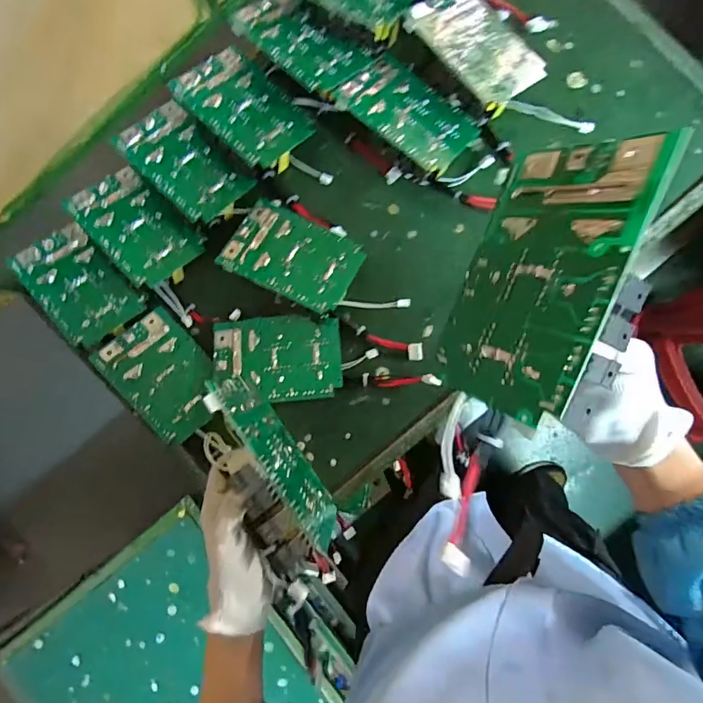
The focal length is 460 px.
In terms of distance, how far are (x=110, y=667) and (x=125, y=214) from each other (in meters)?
0.895

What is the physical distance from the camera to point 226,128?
22.96 inches

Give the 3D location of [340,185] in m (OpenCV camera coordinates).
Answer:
(-0.015, -0.230, 0.631)

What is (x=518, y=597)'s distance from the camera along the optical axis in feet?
1.073

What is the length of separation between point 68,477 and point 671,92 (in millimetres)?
1890

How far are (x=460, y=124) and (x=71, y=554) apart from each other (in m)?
1.794

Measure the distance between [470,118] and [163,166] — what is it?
402 mm

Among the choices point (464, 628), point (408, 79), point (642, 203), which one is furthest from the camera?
point (408, 79)

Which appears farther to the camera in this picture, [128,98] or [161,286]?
[161,286]

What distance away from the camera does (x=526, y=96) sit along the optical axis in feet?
2.061

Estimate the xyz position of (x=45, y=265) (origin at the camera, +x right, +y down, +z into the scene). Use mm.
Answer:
(-414, -116, 617)

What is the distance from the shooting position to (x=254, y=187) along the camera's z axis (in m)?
0.620

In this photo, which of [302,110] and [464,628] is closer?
[464,628]

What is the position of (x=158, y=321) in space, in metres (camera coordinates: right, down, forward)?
(-0.265, -0.042, 0.627)

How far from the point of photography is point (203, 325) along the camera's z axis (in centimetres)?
66.3

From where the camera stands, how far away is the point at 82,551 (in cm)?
159.9

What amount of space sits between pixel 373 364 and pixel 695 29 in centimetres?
111.3

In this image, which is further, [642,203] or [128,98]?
[128,98]

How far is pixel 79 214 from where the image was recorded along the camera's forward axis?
0.600 m

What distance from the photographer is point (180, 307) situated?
640 millimetres

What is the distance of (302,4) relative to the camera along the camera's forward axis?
611 mm

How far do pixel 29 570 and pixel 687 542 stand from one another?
6.047 feet

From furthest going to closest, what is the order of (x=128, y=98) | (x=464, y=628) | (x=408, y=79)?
(x=408, y=79) → (x=128, y=98) → (x=464, y=628)
